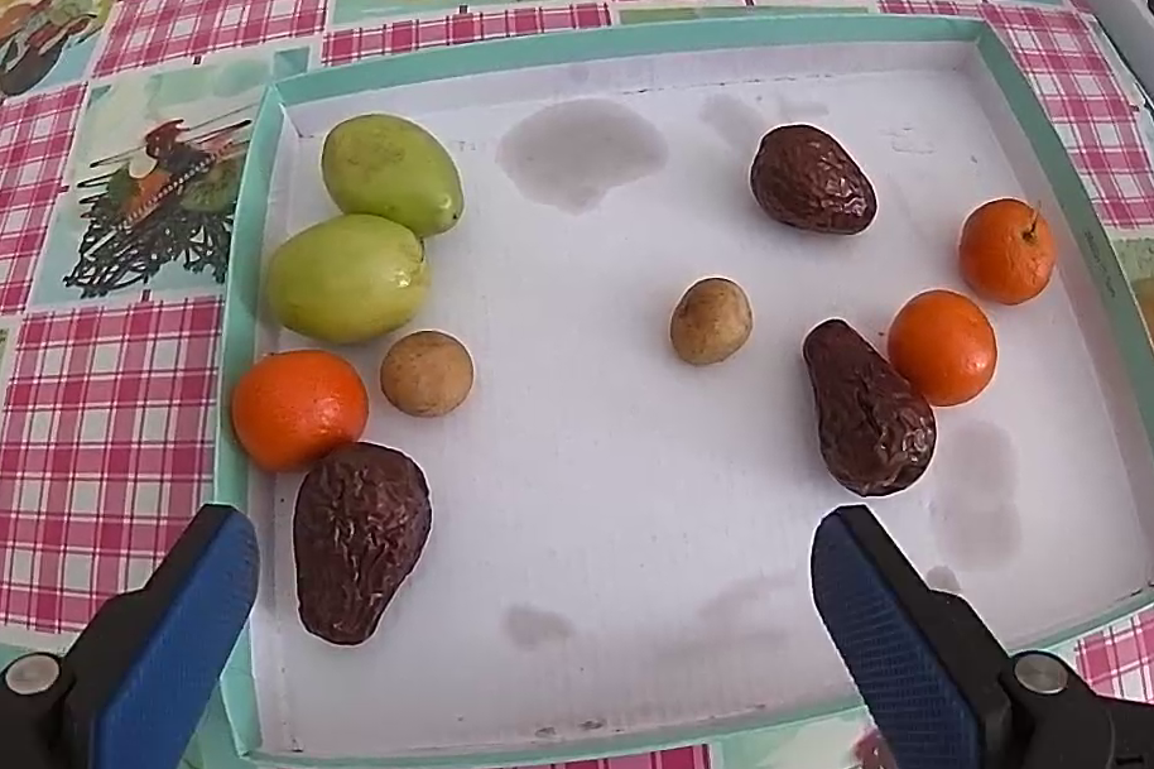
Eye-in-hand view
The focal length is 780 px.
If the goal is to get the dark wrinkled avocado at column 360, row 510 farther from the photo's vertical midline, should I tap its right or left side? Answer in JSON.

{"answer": "right"}

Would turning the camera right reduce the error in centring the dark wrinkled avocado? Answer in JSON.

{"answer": "no"}

